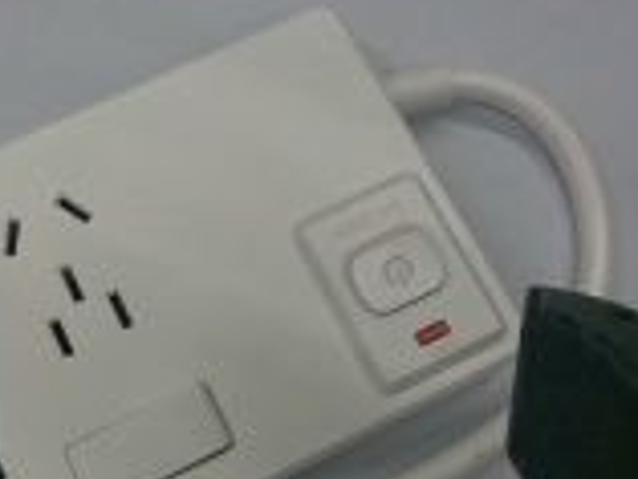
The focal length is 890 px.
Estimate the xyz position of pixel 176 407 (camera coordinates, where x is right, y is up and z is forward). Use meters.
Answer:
(-0.027, -0.032, 0.163)

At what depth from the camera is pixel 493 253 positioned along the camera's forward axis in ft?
0.685

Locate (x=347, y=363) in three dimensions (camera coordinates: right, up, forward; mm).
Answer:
(5, -24, 171)

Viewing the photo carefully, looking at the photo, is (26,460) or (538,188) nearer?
(26,460)

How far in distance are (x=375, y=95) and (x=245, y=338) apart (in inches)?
2.32

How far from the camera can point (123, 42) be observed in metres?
0.214

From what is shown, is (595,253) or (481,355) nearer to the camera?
(481,355)

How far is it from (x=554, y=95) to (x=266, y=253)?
0.089 m

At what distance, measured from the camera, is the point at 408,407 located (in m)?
0.171

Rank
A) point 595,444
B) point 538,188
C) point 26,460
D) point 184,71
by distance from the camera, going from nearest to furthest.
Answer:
point 595,444 < point 26,460 < point 184,71 < point 538,188

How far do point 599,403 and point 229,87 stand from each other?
118mm

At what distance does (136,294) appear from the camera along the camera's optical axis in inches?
6.69

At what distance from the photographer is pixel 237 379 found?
6.60 inches

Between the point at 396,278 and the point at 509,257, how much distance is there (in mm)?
43

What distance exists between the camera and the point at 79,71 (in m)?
0.210

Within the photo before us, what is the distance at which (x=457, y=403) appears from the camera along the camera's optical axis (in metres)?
0.195

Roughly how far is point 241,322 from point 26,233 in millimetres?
47

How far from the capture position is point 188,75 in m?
0.187

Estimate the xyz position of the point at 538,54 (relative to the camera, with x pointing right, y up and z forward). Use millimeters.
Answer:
(51, 44, 227)

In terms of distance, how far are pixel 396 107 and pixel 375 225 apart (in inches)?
1.53

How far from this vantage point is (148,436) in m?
0.161

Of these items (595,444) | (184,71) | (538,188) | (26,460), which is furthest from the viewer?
(538,188)

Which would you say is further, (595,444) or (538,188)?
(538,188)
